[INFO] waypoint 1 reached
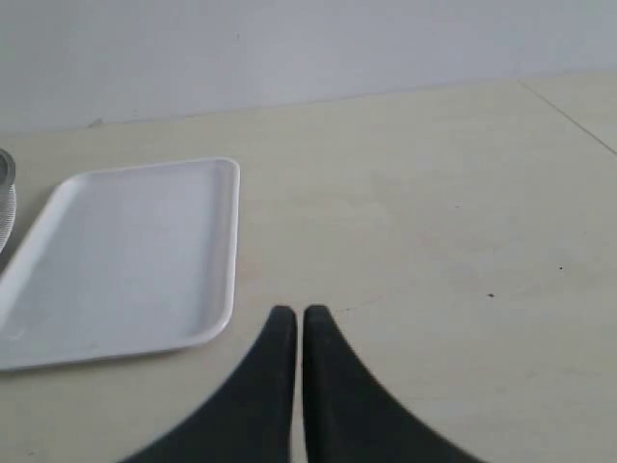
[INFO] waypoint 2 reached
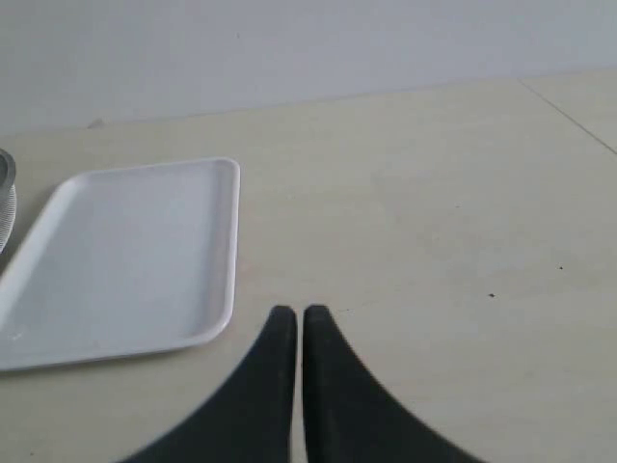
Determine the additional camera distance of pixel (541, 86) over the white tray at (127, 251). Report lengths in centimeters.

Roughly 22.7cm.

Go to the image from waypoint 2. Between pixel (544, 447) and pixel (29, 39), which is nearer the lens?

pixel (544, 447)

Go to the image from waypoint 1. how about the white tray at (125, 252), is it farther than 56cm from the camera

No.

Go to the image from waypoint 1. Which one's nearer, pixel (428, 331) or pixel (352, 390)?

Pixel (352, 390) sits closer.

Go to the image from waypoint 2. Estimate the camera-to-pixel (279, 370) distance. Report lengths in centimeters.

Somewhere near 8.5cm.

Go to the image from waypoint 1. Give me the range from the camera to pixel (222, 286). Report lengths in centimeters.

Roughly 37.9cm from the viewpoint.

